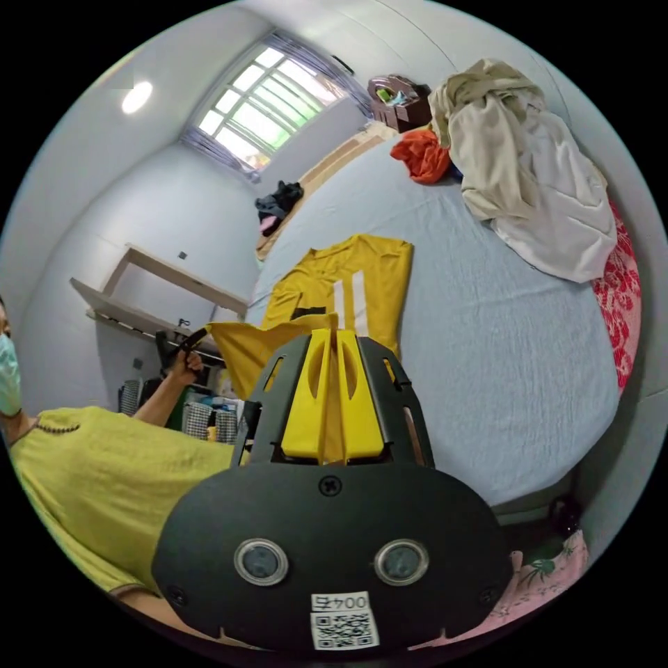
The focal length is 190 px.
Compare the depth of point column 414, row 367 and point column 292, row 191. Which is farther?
Of point column 414, row 367 and point column 292, row 191, the one sitting further away is point column 292, row 191.

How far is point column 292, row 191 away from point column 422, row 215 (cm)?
The Euclidean distance from point column 292, row 191 to point column 422, row 215 measures 295.7 cm.

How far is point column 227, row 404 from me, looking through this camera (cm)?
Point column 227, row 404 lies at roughly 163.4 cm from the camera.

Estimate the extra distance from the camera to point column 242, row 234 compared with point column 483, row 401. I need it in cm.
Along the optical axis, point column 242, row 234 is offset behind point column 483, row 401 by 312.6 cm.

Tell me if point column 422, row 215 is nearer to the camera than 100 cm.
yep

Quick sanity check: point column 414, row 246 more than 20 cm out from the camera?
yep

